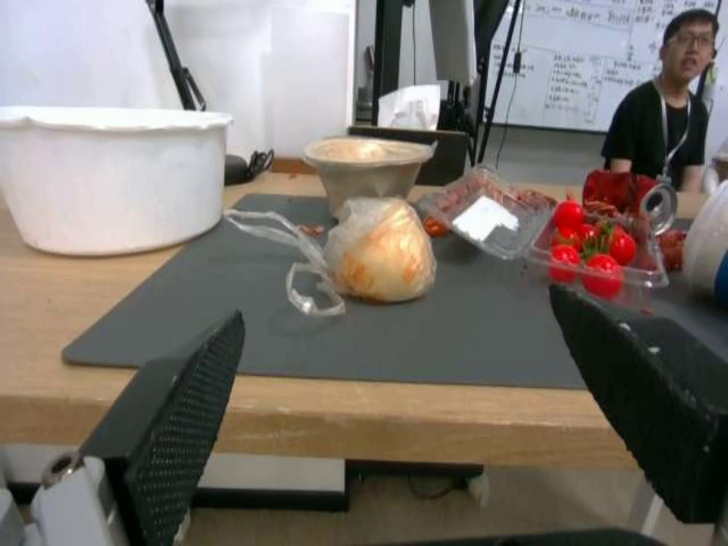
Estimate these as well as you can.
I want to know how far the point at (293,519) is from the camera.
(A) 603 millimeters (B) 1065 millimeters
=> (B)
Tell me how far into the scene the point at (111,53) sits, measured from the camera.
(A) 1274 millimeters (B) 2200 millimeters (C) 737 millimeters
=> (C)
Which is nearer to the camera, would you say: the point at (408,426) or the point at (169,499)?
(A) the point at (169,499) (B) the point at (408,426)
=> (A)
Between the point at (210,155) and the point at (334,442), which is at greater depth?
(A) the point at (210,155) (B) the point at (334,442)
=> (A)
